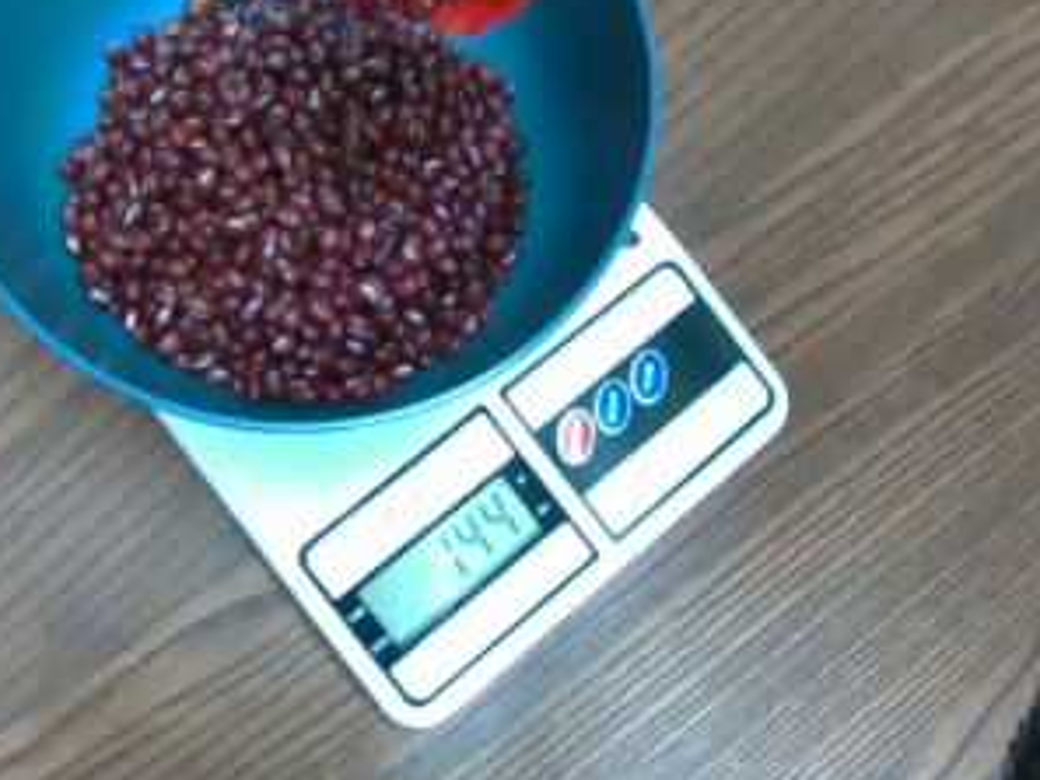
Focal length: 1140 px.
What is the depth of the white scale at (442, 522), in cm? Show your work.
Physical size ~ 15.1 cm
Edges: (284, 583), (698, 271)
Size in the image = sqrt((698 - 284)**2 + (583 - 271)**2) = 518 px
Depth = focal length * physical size / size in the image = 1140 * 15.1 / 518 = 33.2 cm
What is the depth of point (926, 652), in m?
0.349
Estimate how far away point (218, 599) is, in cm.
32.8
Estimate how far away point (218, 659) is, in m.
0.324
